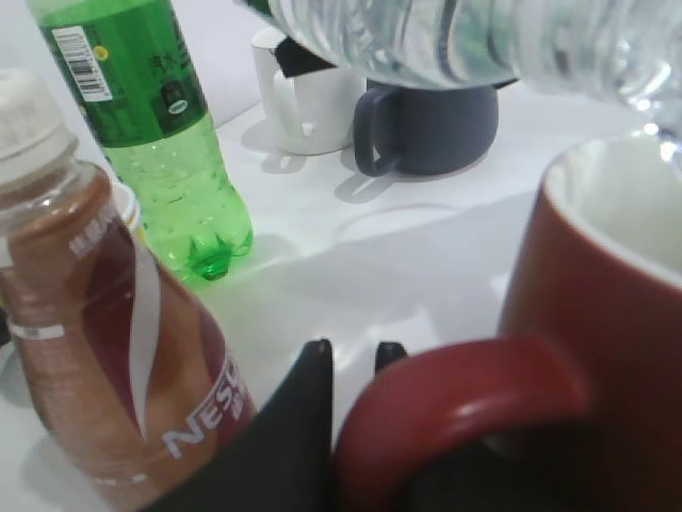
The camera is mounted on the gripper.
- Tell me which of the spot at (25, 387) and the spot at (579, 256) sits nearer to the lens. Return JSON.
- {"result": "spot at (579, 256)"}
- Which one is more in the foreground, the spot at (444, 401) or the spot at (21, 159)? Return JSON.
- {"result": "spot at (444, 401)"}
- depth check: the spot at (231, 467) vs the spot at (475, 303), which is farther
Return JSON.
- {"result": "spot at (475, 303)"}
